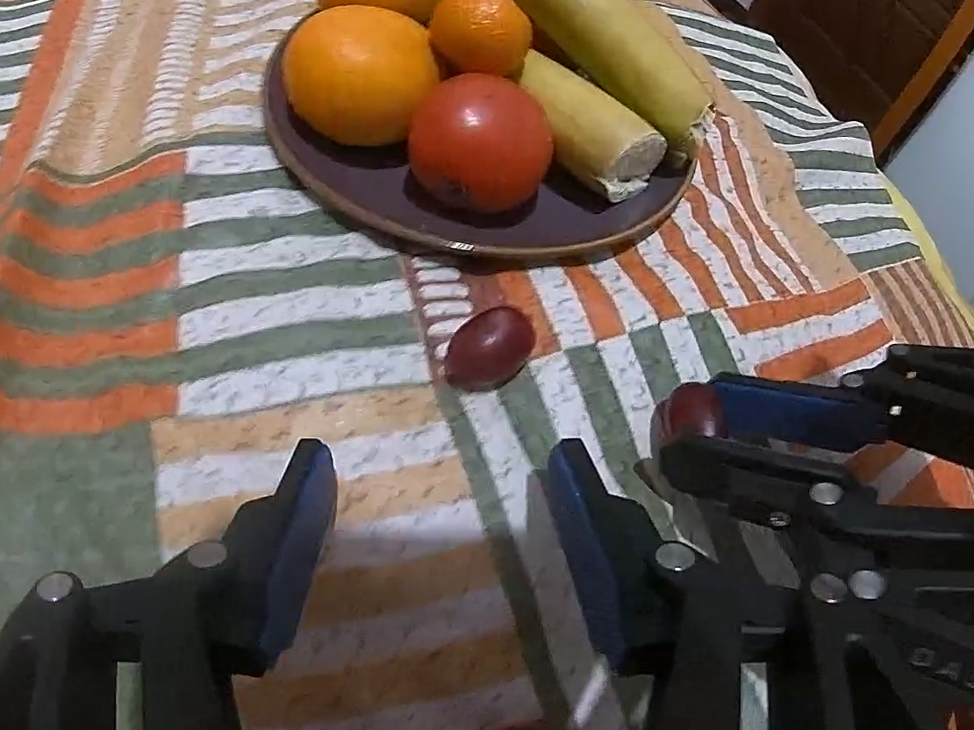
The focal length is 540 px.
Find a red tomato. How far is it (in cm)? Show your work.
Location: (483, 140)
Edge pixels: (410, 124), (551, 162)
Apparent span = √((551 − 410)² + (162 − 124)²) = 146 px
Real span ≈ 4.8 cm
Distance = focal length × real span ÷ apparent span = 540 × 4.8 ÷ 146 = 17.8 cm
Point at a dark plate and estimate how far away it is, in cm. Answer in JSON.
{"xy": [513, 237], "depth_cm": 18.4}
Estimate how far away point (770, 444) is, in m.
0.143
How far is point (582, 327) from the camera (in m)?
0.168
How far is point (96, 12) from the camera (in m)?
0.235
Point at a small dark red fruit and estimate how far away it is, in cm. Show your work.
Location: (489, 348)
Edge pixels: (453, 386), (525, 314)
Apparent span = √((525 − 453)² + (386 − 314)²) = 102 px
Real span ≈ 2.9 cm
Distance = focal length × real span ÷ apparent span = 540 × 2.9 ÷ 102 = 15.4 cm
